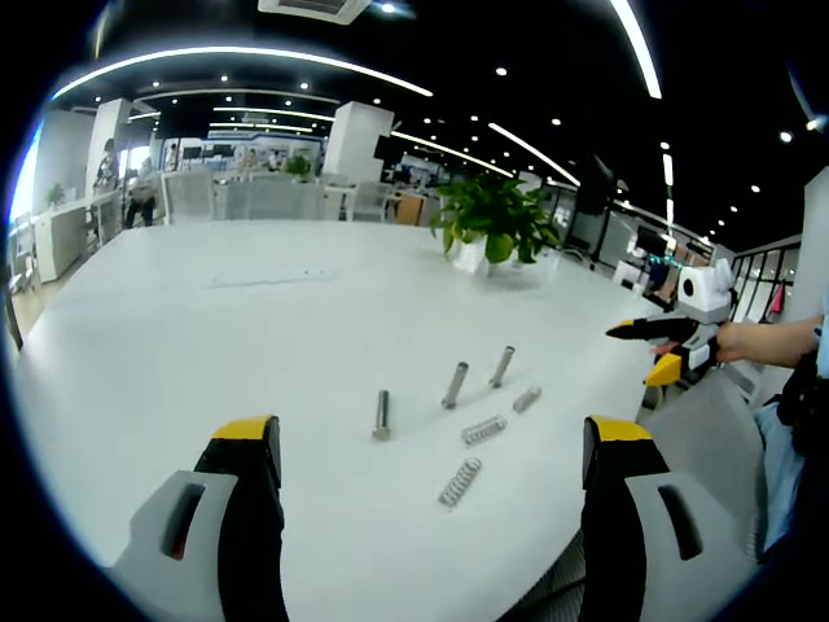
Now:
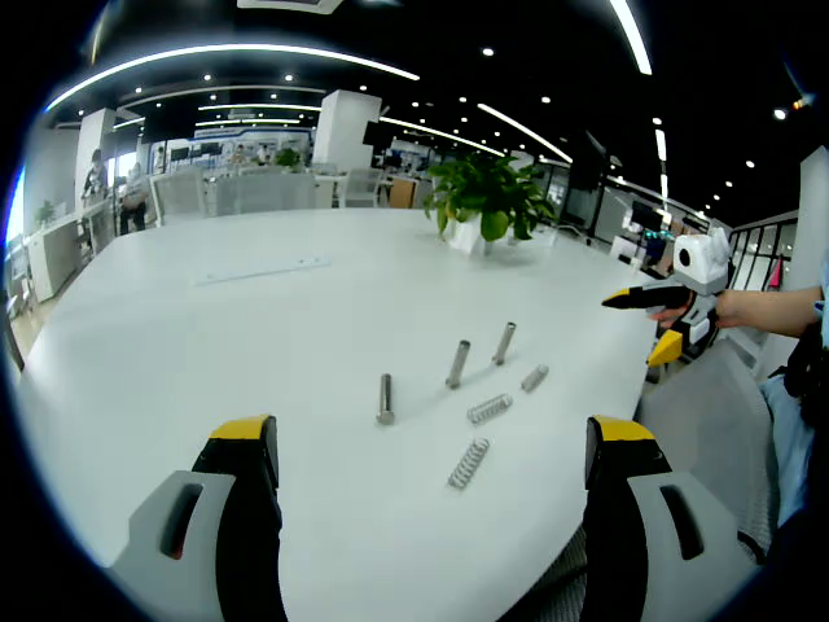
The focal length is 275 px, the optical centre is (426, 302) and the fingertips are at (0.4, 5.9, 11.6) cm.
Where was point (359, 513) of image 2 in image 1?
[351, 524]
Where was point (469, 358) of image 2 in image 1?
[466, 379]
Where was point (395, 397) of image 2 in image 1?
[392, 413]
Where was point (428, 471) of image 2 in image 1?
[420, 488]
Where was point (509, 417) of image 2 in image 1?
[503, 439]
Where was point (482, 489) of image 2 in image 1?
[473, 507]
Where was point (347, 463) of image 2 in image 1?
[342, 475]
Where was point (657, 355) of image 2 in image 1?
[655, 375]
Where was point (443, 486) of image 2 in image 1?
[434, 503]
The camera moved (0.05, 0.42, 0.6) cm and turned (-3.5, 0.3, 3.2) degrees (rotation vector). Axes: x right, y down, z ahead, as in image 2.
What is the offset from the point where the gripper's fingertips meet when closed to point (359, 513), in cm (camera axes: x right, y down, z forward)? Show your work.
Same point in image 1: (351, 524)
Lens distortion: too large to triangulate
Depth by eye ≈ 14.8 cm
Right of the camera ≈ -4.8 cm
Down from the camera ≈ 15.1 cm
From the fingertips = (right, down, depth) - fingertips = (-4.8, 15.1, 14.8) - (0.4, 5.9, 11.6) = (-5.2, 9.2, 3.2) cm
Between the fingers? no
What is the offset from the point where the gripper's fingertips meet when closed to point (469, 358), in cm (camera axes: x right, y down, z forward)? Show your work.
Same point in image 1: (466, 379)
Lens distortion: small
Without the rotation = (466, 379) rotated by (3.5, -0.3, -3.2) degrees = (468, 359)
Parallax in x = 468 - 469 = -1 px, too small to triangulate
Depth by eye ≈ 34.1 cm
Right of the camera ≈ 5.5 cm
Down from the camera ≈ 7.1 cm
From the fingertips = (right, down, depth) - fingertips = (5.5, 7.1, 34.1) - (0.4, 5.9, 11.6) = (5.1, 1.2, 22.5) cm
Between the fingers? no
